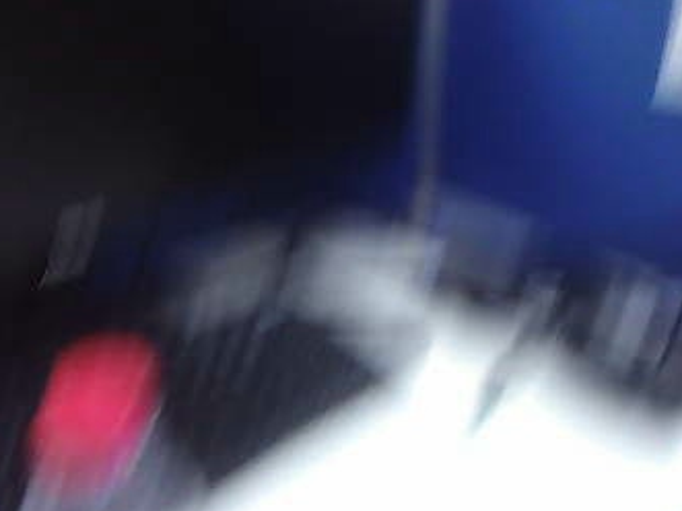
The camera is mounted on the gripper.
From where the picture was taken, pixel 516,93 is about 0.91 metres away.
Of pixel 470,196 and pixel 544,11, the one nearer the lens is pixel 544,11.
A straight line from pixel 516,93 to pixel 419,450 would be 0.43 metres long.
